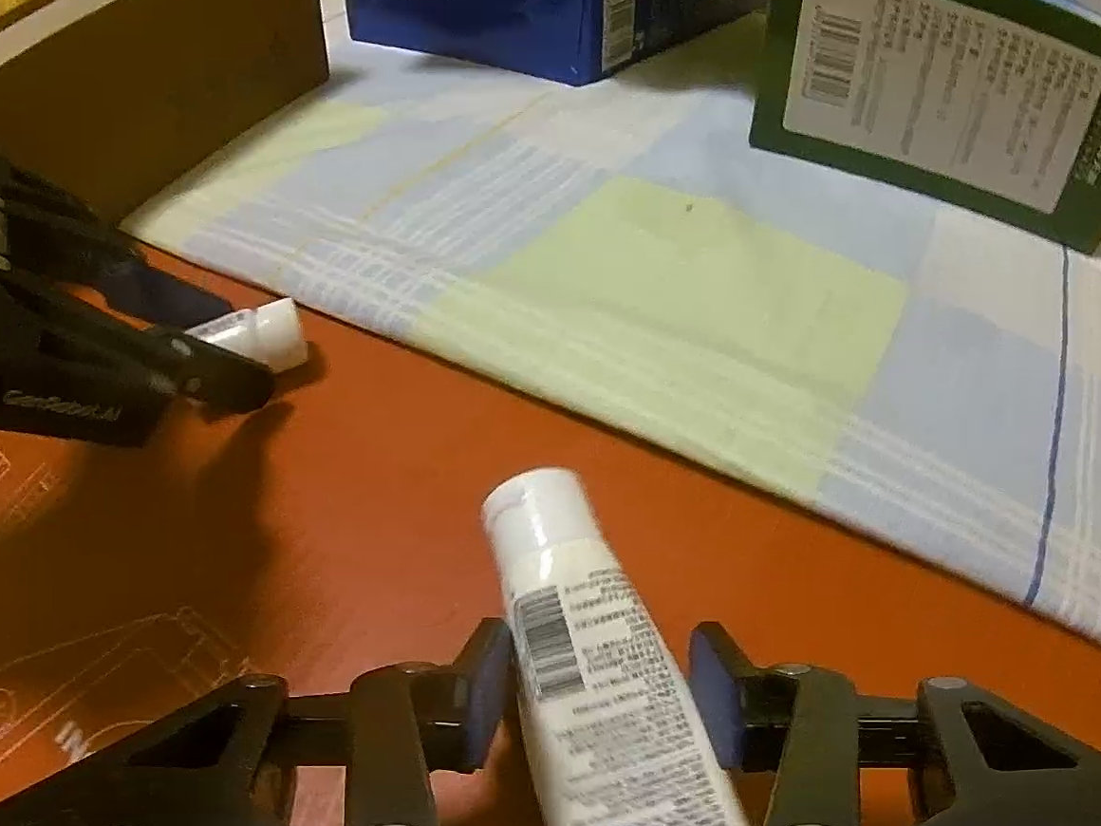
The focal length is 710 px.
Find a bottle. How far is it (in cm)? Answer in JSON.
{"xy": [267, 331], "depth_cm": 22.1}
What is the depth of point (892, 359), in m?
0.247
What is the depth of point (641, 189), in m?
0.311
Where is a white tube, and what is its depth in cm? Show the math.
Position in the image: (575, 600)
Edge pixels: (521, 714), (667, 649)
Size in the image = sqrt((667 - 521)^2 + (714 - 649)^2) = 160 px
Physical size ≈ 3.0 cm
Distance = focal length * physical size / size in the image = 710 * 3.0 / 160 = 13.3 cm
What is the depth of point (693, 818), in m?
0.109
